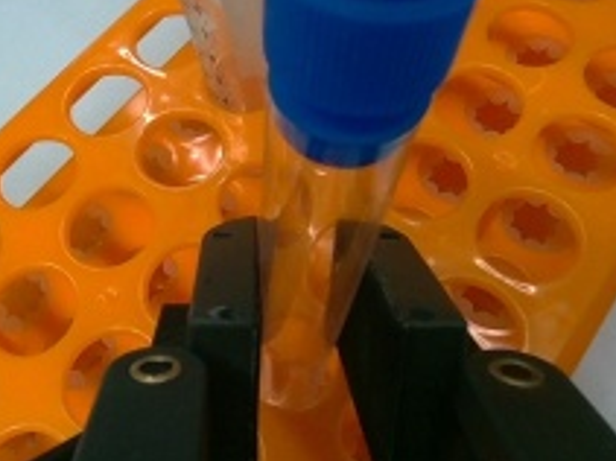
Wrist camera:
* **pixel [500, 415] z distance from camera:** 6.5 centimeters
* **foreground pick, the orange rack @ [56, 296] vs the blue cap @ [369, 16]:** the blue cap
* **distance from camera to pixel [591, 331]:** 11.8 centimeters
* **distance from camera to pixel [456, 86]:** 14.2 centimeters
